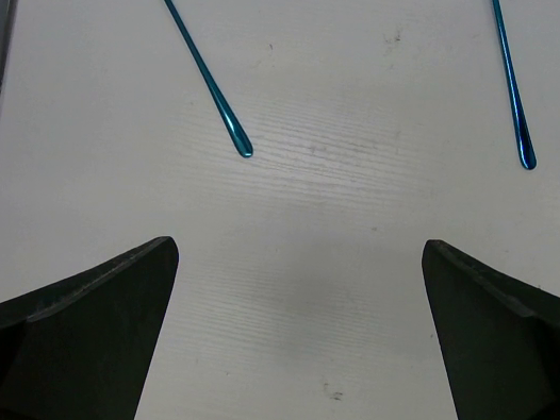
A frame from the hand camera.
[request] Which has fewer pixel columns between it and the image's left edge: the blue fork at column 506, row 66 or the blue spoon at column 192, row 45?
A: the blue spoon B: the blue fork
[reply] A
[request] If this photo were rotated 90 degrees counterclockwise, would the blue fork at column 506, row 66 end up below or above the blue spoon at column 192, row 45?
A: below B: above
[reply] B
